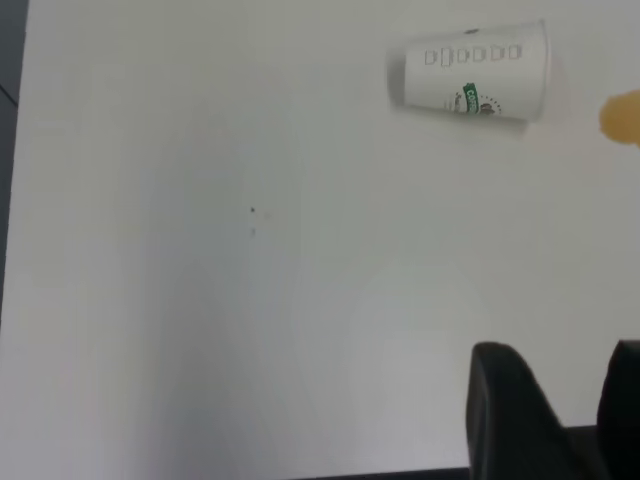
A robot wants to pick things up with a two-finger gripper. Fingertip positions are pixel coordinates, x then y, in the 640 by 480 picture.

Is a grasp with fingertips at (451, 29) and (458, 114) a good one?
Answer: Yes

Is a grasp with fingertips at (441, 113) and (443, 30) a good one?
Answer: Yes

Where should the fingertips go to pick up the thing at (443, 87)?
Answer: [[471, 27], [473, 115]]

